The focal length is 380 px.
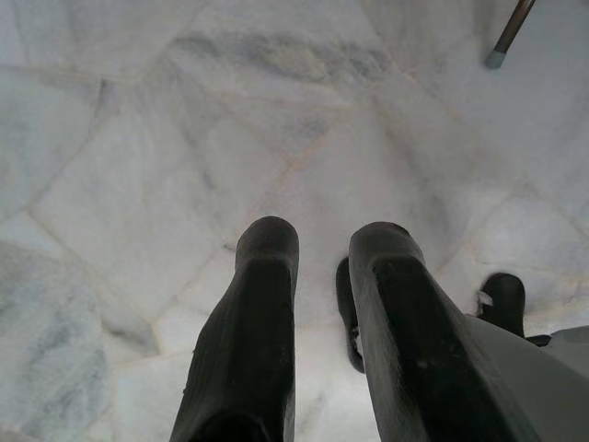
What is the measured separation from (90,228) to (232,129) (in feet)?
1.00

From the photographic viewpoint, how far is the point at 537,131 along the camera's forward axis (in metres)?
0.61

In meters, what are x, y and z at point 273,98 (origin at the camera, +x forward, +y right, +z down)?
(0.639, -0.040, -0.210)

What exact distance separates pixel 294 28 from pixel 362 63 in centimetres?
13.3

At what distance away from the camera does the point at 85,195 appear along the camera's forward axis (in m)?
0.66

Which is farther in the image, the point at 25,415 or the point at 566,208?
the point at 25,415

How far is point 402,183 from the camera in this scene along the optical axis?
2.049 feet

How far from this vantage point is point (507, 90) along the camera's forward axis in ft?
2.03

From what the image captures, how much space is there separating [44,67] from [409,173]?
2.208ft

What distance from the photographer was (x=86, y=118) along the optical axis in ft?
2.18

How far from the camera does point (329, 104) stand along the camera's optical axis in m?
0.63

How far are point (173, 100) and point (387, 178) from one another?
15.49 inches

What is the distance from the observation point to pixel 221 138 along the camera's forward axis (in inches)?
25.39

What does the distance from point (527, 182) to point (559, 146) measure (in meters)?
0.08

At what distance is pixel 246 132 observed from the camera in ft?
2.11

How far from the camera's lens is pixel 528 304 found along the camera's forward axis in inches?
24.09

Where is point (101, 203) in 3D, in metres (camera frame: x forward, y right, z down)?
(0.659, -0.345, -0.033)

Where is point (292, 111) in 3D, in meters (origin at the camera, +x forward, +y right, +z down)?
(0.637, -0.008, -0.187)

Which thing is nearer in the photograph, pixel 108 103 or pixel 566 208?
pixel 566 208

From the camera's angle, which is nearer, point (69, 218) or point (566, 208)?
point (566, 208)

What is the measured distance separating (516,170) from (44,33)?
860mm
